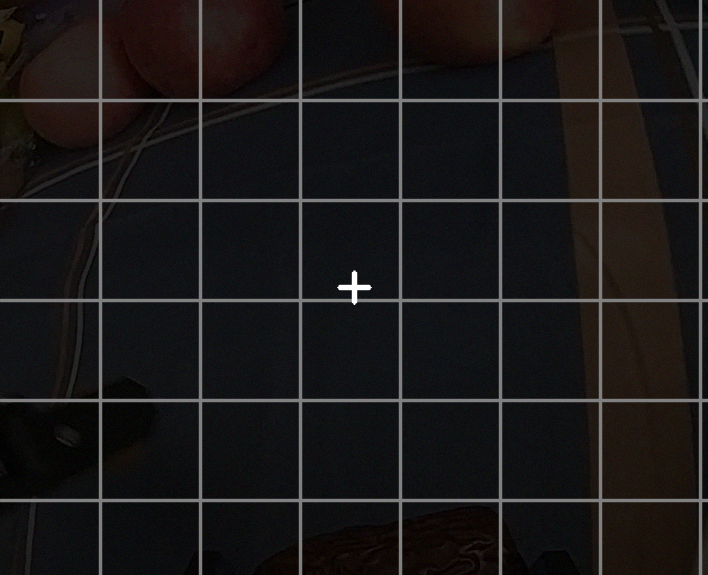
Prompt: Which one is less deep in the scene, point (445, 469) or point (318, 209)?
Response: Point (445, 469)

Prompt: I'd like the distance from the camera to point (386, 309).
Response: 0.185 meters

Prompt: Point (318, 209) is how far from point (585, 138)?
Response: 0.088 meters

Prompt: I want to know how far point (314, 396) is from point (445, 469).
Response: 0.045 meters

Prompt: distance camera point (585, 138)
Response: 0.188 meters

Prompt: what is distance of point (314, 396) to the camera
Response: 0.182 meters

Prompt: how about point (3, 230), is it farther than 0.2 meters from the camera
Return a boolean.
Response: True

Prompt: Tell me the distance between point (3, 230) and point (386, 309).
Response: 0.244 meters

